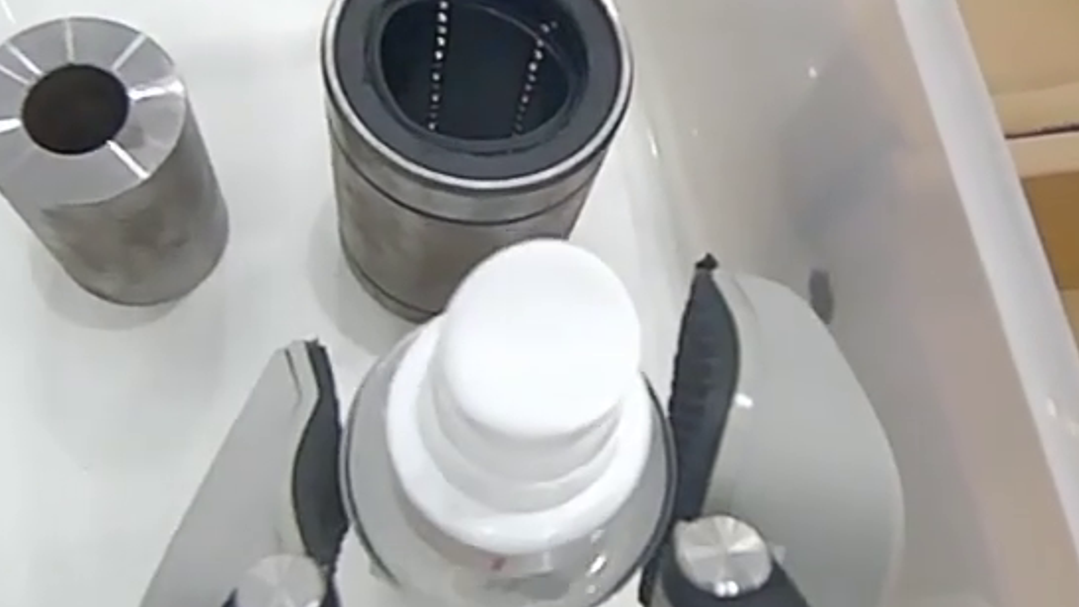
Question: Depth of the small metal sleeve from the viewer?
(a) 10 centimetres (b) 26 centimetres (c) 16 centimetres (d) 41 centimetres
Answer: c

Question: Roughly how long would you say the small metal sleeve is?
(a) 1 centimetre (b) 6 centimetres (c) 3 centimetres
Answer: b

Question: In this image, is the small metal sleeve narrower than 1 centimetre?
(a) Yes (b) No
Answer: b

